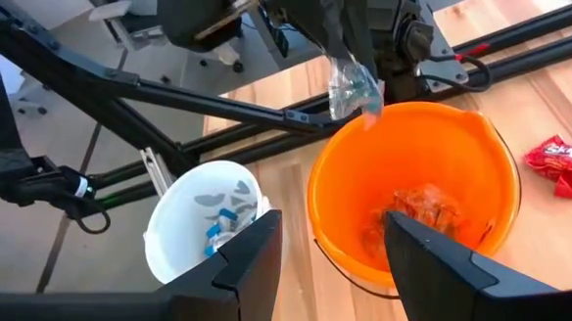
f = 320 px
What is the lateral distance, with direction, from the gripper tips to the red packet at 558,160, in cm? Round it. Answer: Roughly 25 centimeters right.
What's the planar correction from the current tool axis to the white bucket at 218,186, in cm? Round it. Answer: It's 13 centimeters left and 10 centimeters down in the gripper's frame.
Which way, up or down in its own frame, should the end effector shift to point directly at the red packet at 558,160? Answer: To aim directly at the red packet at 558,160, the end effector must shift, in its own frame, down.
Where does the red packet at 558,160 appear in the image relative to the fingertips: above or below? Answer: In the image, the red packet at 558,160 is above the fingertips.
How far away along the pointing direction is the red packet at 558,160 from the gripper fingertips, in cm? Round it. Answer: The red packet at 558,160 is 21 centimeters ahead.
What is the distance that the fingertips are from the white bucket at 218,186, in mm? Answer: 329 millimeters away.
